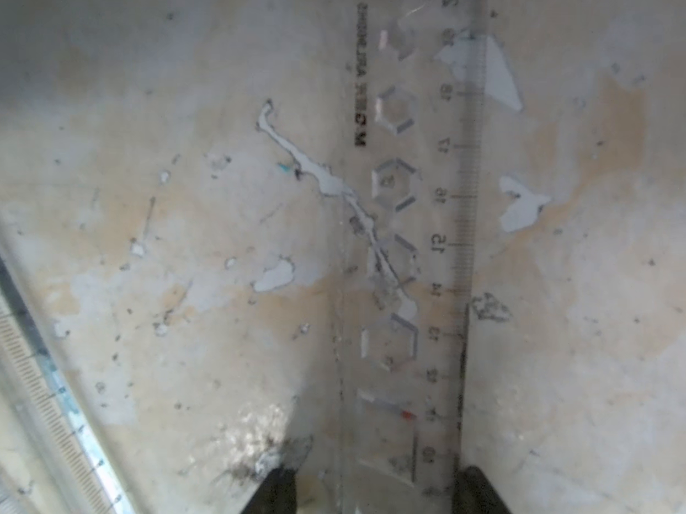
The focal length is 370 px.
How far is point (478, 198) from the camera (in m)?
0.084
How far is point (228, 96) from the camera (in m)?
0.082
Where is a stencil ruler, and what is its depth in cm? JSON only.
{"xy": [416, 26], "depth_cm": 7.9}
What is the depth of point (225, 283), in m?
0.089
